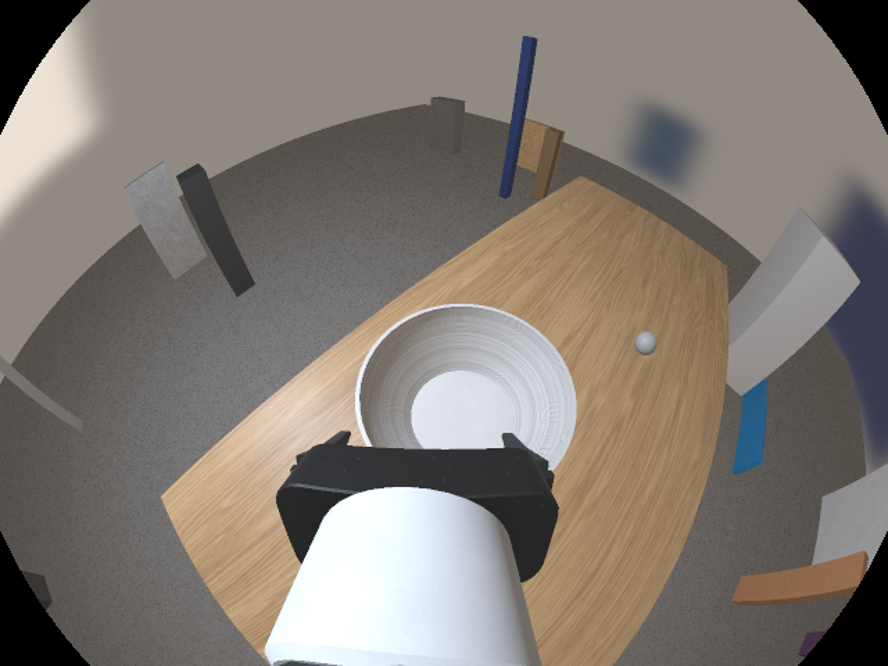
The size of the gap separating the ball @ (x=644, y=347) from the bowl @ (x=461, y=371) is 19.8 cm.
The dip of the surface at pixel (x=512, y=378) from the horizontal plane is 50 degrees.
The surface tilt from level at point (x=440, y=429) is 0 degrees.
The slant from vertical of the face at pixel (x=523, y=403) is 41 degrees.
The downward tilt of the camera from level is 54 degrees.
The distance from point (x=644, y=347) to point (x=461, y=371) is 30.0 cm.
